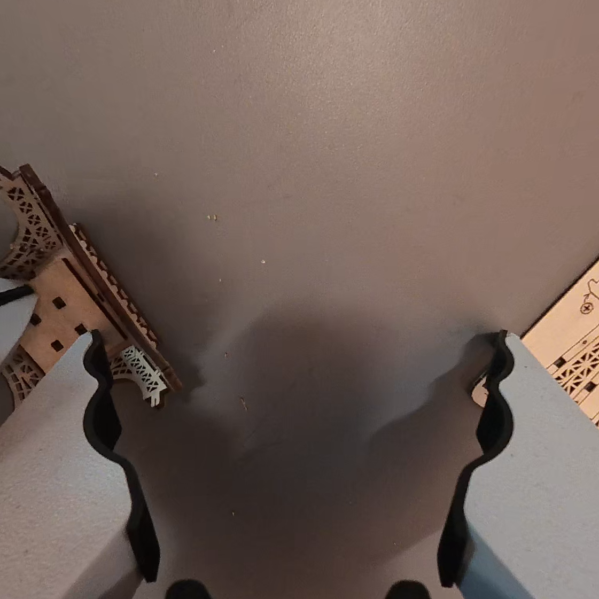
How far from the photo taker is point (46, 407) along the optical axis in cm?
8.9

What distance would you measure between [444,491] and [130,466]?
12.9cm

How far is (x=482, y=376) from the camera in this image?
0.486 ft

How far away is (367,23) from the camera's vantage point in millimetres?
132

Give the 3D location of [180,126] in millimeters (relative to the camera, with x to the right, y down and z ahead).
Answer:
(-36, -50, 140)

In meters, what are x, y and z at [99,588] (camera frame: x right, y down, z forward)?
(-0.030, 0.043, 0.058)

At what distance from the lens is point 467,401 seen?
0.494ft

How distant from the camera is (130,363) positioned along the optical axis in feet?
0.46

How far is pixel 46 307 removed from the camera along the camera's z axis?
14.3 centimetres

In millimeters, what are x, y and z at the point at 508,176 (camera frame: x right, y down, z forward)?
(63, -35, 136)

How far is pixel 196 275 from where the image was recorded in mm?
149

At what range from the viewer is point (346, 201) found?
0.462 feet

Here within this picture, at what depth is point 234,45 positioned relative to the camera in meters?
0.14
